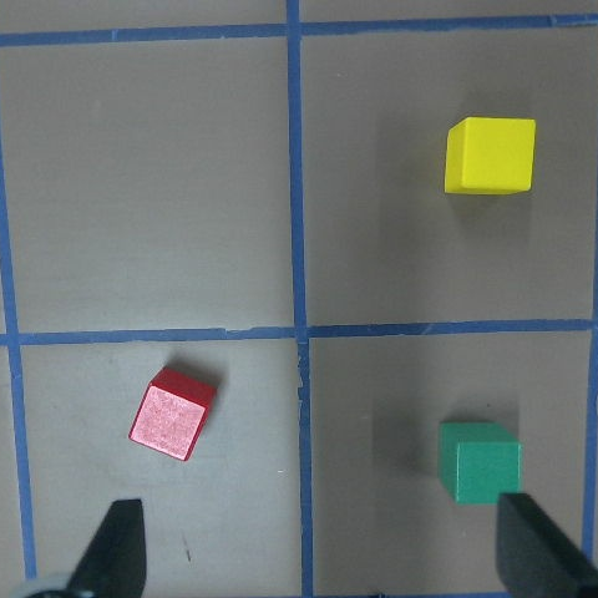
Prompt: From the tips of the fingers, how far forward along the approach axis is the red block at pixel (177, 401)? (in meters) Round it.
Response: Close to 0.27 m.

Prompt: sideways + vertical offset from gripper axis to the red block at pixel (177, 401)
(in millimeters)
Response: You'd move 85 mm left and 49 mm down.

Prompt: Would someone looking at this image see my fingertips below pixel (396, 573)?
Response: No.

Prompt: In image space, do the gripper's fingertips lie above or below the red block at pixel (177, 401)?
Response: In the 2D image, the gripper's fingertips are below the red block at pixel (177, 401).

